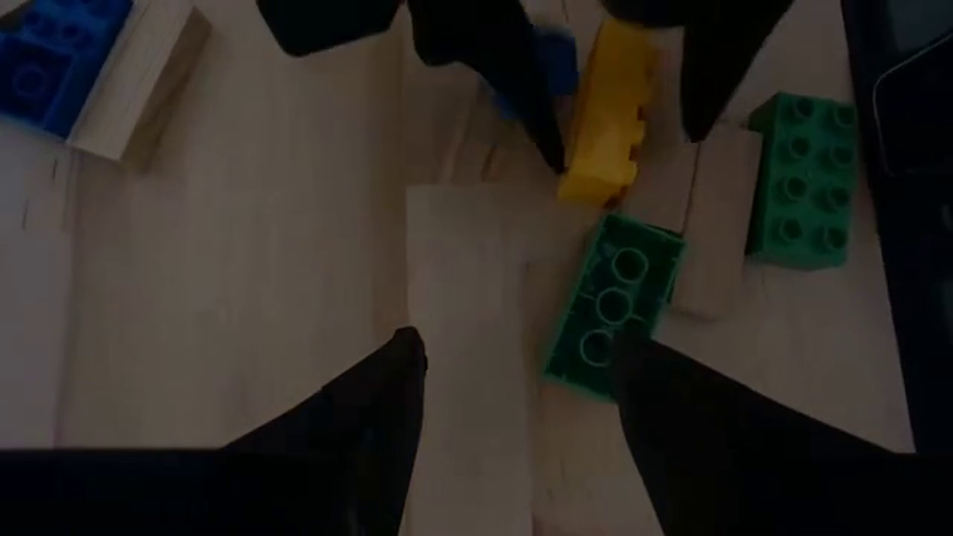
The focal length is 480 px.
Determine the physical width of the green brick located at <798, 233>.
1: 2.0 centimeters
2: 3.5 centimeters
2: 3.5 centimeters
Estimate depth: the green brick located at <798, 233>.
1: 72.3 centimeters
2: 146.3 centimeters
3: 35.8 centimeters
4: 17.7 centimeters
4: 17.7 centimeters
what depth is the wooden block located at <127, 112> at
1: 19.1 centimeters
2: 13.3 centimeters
1: 19.1 centimeters
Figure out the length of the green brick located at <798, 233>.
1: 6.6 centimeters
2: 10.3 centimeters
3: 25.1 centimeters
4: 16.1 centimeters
1: 6.6 centimeters
